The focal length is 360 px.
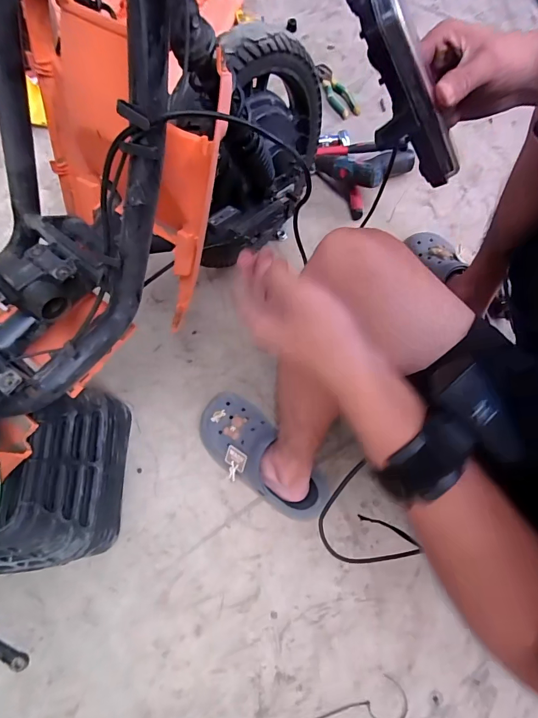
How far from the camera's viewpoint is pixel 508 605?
208 mm

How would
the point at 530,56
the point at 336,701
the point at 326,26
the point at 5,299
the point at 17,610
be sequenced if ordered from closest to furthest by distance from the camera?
the point at 530,56 < the point at 5,299 < the point at 336,701 < the point at 17,610 < the point at 326,26

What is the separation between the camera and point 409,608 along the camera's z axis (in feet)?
1.84

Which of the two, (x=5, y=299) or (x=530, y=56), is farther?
(x=5, y=299)

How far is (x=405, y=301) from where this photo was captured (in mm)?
336

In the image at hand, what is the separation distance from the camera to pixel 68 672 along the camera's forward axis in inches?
23.70

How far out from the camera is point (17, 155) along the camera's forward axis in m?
0.47

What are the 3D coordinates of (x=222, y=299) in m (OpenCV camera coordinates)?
(-0.093, -0.125, 0.790)

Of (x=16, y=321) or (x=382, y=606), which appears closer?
(x=16, y=321)

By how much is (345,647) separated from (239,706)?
0.18m

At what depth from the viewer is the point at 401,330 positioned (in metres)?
0.33

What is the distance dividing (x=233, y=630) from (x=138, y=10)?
768 millimetres

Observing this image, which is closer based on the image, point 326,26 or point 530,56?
point 530,56

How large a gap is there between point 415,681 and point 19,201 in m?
0.89

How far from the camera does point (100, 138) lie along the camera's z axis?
43.3 cm

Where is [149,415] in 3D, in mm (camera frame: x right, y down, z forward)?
(-222, 110, 718)

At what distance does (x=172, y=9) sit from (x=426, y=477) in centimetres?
39.3

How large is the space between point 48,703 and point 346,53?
1.60m

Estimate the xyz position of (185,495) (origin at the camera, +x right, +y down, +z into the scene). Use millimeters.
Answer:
(-145, 251, 674)

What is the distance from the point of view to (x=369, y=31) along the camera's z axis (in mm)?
247

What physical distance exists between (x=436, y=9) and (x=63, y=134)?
1.25 meters

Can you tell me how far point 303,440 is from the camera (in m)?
0.50

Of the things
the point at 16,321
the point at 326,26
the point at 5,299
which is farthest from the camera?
the point at 326,26
